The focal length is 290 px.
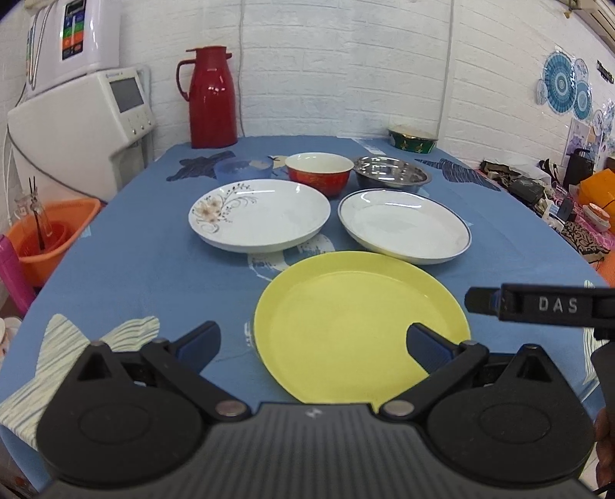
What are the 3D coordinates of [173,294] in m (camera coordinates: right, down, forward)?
(-0.145, 0.039, 0.259)

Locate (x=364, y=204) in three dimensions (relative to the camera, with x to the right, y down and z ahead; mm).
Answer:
(67, -73, 404)

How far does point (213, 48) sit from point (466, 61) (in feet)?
2.697

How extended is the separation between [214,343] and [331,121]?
84.7 centimetres

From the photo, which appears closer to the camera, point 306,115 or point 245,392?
point 245,392

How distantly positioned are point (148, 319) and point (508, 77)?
50.73 inches

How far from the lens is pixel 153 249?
317 mm

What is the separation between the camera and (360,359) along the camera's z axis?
0.704 feet

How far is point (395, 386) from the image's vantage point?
194 mm

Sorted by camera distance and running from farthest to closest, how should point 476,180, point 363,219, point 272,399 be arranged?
1. point 476,180
2. point 363,219
3. point 272,399

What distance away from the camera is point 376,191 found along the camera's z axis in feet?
1.357

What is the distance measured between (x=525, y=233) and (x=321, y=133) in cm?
66.3

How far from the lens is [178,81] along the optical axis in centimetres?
58.8

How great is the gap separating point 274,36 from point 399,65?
0.400 meters

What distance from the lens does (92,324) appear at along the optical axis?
212 mm

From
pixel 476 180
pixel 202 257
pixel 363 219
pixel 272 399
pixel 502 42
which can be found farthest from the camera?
pixel 502 42

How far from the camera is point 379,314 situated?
0.835ft

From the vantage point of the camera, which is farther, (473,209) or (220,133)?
(220,133)

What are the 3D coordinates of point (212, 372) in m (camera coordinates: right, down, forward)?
(-0.081, 0.090, 0.197)

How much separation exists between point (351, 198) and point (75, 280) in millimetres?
384

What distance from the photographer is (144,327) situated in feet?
0.727

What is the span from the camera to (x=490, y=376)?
3.05 inches

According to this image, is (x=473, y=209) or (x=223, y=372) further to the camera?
(x=473, y=209)
